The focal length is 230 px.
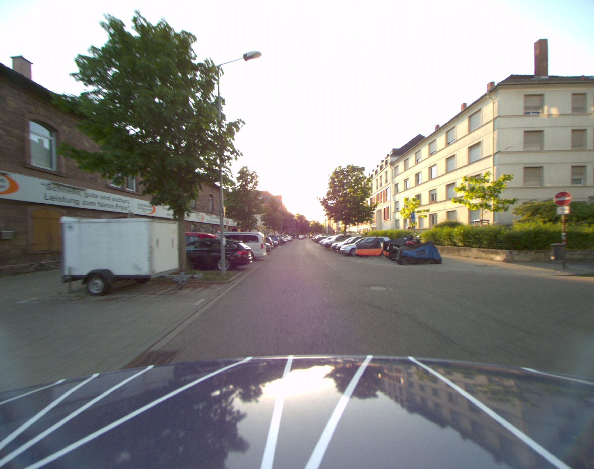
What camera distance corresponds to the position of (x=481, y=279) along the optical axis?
8746 millimetres

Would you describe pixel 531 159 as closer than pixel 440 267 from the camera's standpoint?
No

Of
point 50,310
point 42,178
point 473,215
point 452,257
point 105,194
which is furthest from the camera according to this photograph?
point 473,215

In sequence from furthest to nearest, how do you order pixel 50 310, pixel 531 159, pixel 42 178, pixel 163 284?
pixel 531 159
pixel 42 178
pixel 163 284
pixel 50 310

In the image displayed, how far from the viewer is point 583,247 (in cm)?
1159

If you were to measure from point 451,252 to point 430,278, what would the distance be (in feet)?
28.6

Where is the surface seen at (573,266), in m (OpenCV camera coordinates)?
(12.29, 1.45, 10.69)

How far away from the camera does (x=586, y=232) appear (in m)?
11.7

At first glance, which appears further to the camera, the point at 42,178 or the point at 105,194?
the point at 105,194

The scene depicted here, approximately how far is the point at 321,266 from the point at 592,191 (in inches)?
992

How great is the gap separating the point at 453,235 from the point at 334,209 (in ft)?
37.2

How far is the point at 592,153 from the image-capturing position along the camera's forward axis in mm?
20312

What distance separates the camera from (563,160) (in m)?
20.3

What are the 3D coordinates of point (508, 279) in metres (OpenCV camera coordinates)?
(7.67, 1.63, 8.65)

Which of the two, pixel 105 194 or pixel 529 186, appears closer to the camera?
pixel 105 194

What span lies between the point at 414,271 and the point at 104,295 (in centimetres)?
1173

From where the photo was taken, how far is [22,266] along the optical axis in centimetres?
893

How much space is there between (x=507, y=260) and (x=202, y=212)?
24.6 metres

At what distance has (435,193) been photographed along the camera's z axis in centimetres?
2956

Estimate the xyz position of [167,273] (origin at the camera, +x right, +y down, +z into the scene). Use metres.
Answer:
(-3.89, 1.18, 6.84)

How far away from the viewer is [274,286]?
786 centimetres

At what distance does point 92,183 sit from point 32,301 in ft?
27.7

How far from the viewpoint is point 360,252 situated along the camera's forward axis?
54.4ft
